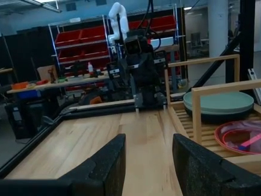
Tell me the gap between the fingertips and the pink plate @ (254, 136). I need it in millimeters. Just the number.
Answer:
439
